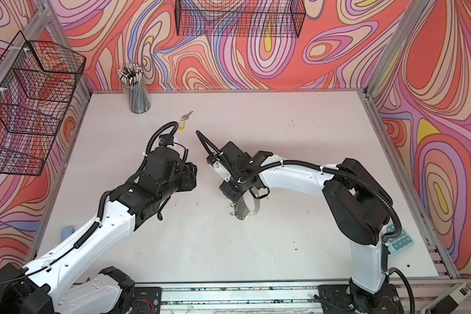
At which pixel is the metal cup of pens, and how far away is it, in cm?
(132, 77), 103.6 cm
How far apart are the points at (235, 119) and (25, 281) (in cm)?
84.0
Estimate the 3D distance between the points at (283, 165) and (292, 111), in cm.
58.2
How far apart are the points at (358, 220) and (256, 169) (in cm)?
23.3
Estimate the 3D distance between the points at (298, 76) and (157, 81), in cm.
59.2
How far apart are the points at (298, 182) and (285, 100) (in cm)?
67.6
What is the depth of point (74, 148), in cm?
106.3
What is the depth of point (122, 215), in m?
0.535
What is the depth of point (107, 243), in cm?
51.3
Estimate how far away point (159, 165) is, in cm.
60.5
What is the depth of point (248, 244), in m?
0.853
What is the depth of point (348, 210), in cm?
49.7
